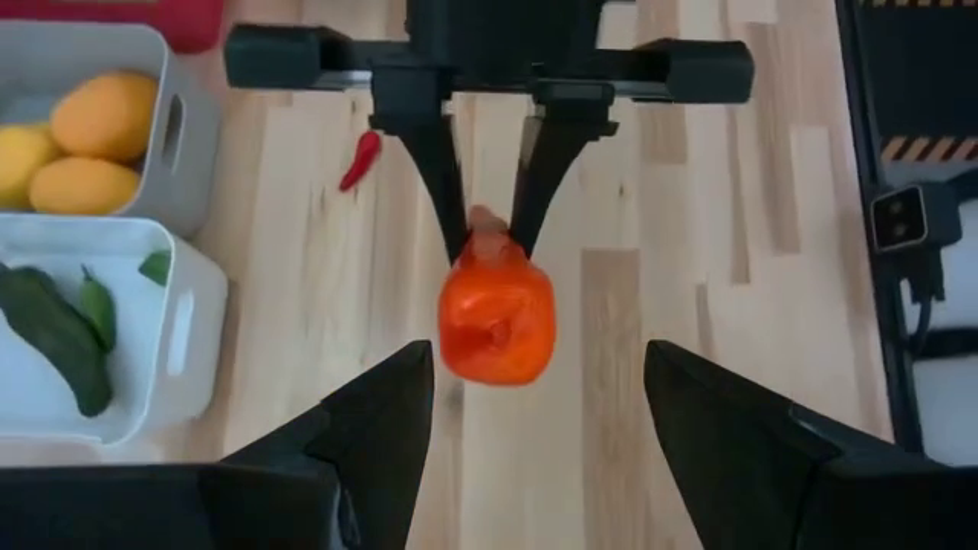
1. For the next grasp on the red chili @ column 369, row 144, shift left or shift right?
left
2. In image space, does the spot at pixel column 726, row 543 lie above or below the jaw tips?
below
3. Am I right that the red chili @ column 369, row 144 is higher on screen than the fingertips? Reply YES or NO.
YES
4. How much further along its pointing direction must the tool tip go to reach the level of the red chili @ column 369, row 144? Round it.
roughly 32 centimetres
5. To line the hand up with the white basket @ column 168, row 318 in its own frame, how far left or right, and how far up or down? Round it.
21 centimetres to the left, 7 centimetres down
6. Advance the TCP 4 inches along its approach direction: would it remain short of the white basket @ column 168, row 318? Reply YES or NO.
YES
